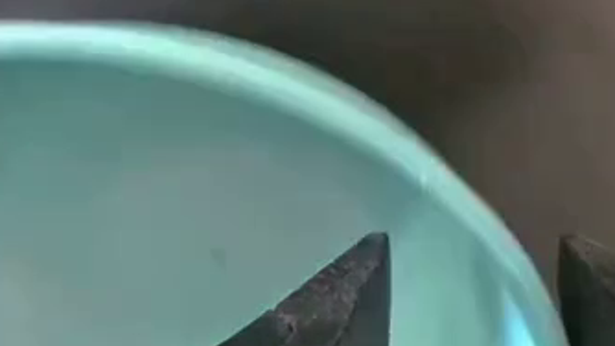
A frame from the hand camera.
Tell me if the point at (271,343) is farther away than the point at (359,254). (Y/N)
N
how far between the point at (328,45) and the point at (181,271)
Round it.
~7 cm
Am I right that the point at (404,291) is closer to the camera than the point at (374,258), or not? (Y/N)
N
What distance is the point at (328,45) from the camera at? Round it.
~15 cm
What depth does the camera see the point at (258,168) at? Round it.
~14 cm
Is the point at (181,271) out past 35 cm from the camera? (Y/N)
N
